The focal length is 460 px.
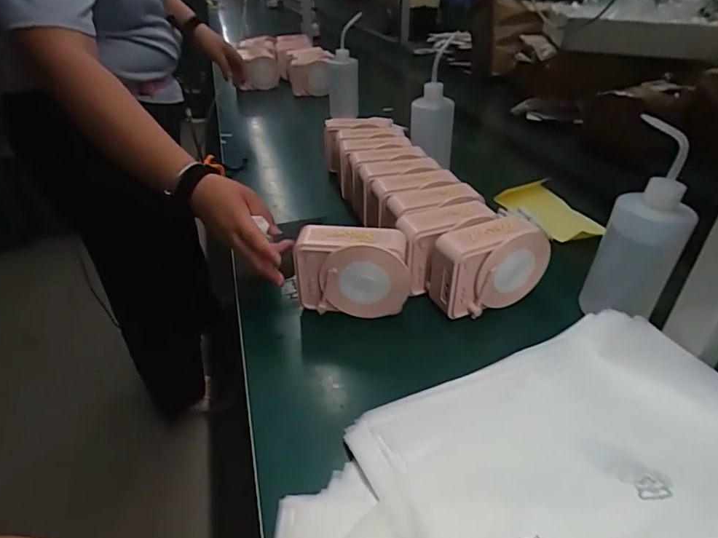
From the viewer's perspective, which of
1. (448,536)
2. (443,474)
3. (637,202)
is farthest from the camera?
(637,202)

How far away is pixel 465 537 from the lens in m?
0.327

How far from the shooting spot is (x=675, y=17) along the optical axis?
1.100 m

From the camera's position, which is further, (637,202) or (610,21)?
(610,21)

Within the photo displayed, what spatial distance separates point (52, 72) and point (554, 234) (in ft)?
2.416

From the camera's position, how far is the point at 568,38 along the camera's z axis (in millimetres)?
1112

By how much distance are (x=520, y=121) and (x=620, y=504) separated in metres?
1.036

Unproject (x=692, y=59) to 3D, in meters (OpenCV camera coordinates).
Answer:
(0.795, -0.500, 1.102)

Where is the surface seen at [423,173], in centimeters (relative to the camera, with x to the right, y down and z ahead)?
(9.2, -13.7, 65.9)

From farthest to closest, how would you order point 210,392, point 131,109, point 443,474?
point 210,392
point 131,109
point 443,474

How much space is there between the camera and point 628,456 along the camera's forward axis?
37.9 centimetres

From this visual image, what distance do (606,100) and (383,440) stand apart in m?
0.968

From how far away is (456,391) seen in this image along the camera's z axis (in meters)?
0.452

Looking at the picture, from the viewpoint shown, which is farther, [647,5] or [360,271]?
[647,5]

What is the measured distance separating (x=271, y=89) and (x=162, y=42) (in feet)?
2.065

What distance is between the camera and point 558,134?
1151 millimetres

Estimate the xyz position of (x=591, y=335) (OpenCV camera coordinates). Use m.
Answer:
(0.247, 0.070, 0.492)

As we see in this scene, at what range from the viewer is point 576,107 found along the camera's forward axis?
110.4 cm

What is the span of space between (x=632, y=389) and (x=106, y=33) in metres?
0.875

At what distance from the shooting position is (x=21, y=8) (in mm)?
544

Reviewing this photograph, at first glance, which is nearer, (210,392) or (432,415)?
(432,415)

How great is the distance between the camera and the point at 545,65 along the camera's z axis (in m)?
1.181

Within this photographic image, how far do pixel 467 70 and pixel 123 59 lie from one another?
1253 mm
